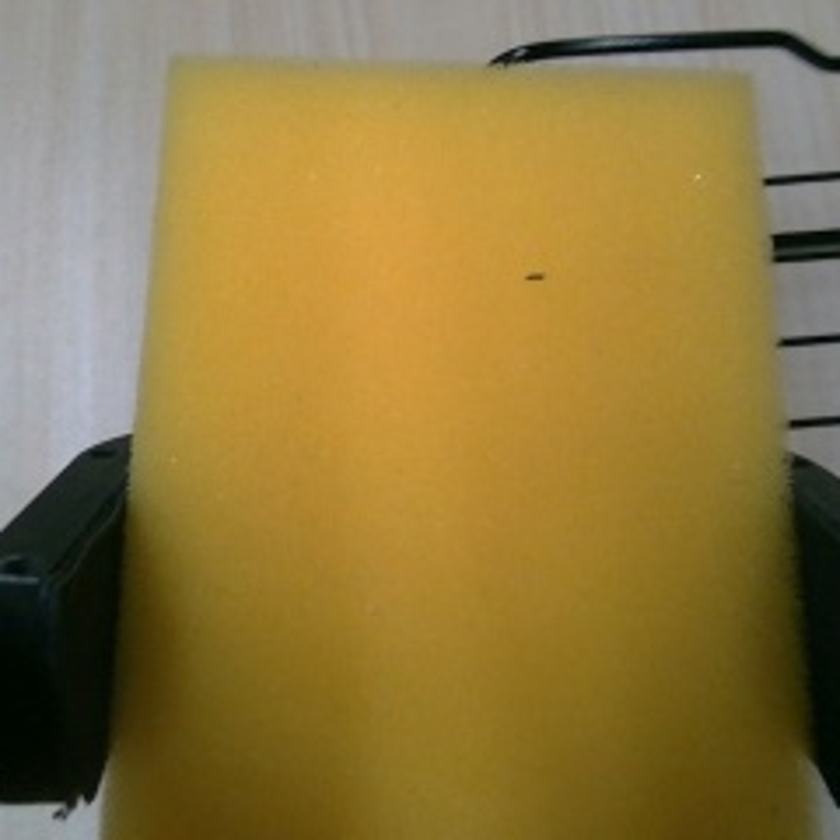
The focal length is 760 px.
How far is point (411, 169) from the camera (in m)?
0.08
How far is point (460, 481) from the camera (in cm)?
7.7
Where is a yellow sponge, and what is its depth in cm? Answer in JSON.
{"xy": [460, 642], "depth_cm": 7.4}
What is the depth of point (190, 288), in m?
0.08
